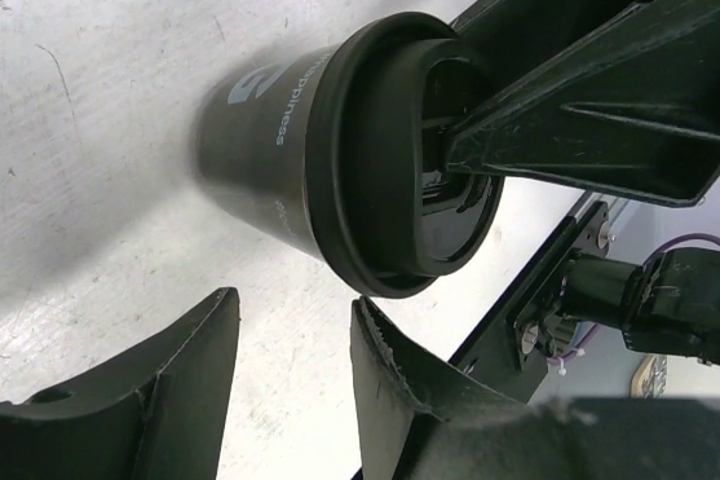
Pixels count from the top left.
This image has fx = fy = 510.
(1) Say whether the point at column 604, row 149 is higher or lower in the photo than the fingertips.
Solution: The point at column 604, row 149 is higher in the photo.
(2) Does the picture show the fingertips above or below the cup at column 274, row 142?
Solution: In the picture, the fingertips are below the cup at column 274, row 142.
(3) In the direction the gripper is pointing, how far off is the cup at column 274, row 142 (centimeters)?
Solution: 3.9 centimeters from the fingertips.
